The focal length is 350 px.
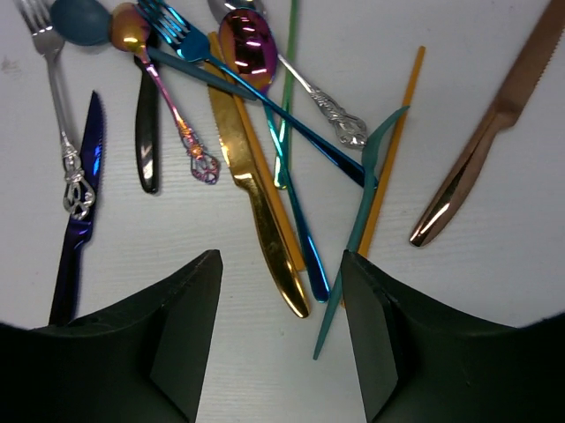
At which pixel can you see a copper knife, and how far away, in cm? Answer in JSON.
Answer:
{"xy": [480, 149], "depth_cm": 22.6}

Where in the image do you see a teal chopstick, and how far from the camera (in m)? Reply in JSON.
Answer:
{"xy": [365, 204], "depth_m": 0.229}

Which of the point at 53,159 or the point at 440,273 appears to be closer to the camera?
the point at 440,273

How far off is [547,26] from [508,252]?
5.98 inches

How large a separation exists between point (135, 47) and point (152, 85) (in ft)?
0.101

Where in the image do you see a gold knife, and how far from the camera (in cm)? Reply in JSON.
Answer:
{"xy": [252, 185], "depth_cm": 24.3}

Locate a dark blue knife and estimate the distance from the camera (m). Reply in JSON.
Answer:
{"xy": [80, 224], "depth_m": 0.256}

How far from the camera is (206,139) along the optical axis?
253 millimetres

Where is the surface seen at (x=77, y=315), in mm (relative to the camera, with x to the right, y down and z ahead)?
(-150, 78, 255)

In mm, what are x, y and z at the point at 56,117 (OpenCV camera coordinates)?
(-176, -73, 270)

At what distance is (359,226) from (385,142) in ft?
0.200

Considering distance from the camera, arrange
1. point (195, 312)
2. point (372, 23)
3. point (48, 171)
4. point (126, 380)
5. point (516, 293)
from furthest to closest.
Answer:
point (48, 171), point (372, 23), point (516, 293), point (195, 312), point (126, 380)

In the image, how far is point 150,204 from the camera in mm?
255

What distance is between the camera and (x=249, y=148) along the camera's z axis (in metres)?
0.245

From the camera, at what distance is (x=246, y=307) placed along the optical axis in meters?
0.239

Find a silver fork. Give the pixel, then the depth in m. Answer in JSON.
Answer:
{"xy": [58, 114], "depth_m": 0.263}

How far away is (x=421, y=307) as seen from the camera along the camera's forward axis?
83 mm

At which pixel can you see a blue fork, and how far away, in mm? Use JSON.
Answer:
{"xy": [325, 148], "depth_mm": 240}

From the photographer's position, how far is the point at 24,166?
270mm

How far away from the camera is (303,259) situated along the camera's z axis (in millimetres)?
236

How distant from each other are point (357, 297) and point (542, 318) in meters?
0.177

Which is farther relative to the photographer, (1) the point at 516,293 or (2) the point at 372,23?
(2) the point at 372,23

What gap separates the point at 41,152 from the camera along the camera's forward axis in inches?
10.61
